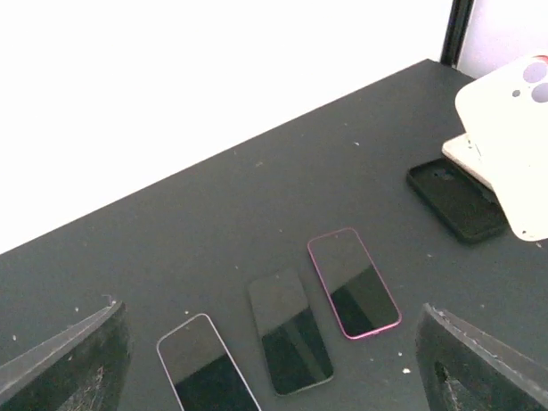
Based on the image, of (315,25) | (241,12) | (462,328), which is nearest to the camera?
(462,328)

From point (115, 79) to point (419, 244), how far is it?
1.584ft

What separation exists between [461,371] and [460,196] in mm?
498

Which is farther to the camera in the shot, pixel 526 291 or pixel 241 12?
pixel 241 12

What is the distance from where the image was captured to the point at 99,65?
47.4 centimetres

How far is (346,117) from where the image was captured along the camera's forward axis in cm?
67.8

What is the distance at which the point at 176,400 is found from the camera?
38.5 cm

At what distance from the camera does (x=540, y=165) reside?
0.298 metres

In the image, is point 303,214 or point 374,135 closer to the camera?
point 303,214

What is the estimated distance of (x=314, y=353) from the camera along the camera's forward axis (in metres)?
0.392

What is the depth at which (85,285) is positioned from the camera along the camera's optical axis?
50.5 cm

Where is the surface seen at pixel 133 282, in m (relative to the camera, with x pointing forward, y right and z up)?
(0.496, -0.201, -0.109)

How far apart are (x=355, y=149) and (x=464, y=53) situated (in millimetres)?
411

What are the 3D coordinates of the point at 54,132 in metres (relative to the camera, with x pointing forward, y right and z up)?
(0.498, -0.316, 0.105)

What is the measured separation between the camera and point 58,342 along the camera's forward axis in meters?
0.070

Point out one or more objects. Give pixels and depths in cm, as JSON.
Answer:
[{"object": "held case", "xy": [519, 141], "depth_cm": 30.5}, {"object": "beige case", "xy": [467, 154], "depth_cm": 56.1}]

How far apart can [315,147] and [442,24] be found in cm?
41.2

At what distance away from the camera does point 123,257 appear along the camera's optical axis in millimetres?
529
